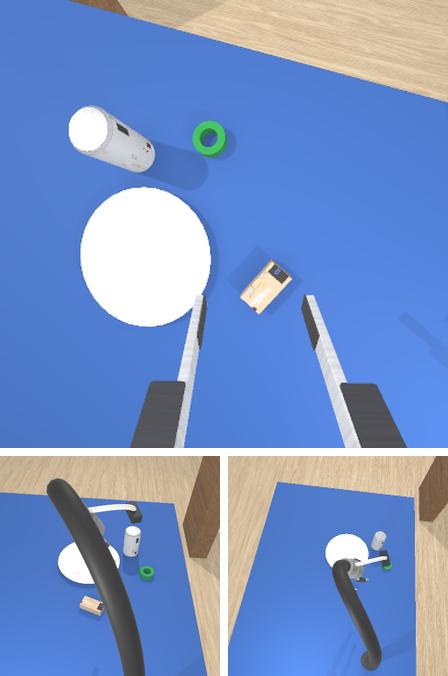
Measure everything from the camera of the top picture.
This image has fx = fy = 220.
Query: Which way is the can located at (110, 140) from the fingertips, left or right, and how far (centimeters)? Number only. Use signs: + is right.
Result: -18.3
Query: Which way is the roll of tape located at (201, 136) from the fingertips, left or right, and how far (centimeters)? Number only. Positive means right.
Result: -7.5
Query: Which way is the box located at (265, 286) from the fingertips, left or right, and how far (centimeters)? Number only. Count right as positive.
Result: +3.6
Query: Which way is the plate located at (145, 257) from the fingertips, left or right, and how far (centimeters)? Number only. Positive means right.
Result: -18.4
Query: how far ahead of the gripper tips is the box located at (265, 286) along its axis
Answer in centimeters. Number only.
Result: 16.6
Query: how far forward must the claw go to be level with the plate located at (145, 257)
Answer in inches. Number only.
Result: 8.9
